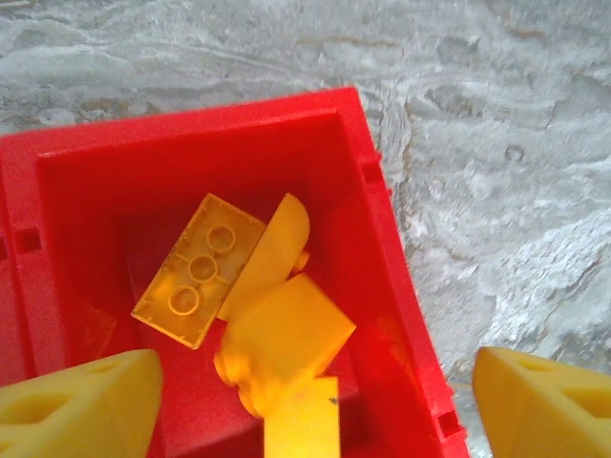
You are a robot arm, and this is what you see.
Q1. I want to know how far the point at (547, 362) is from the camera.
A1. around 7.9cm

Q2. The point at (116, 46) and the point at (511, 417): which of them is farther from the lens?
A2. the point at (116, 46)

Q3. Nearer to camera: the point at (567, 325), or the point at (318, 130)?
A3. the point at (318, 130)

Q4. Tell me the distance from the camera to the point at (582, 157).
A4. around 24.9cm

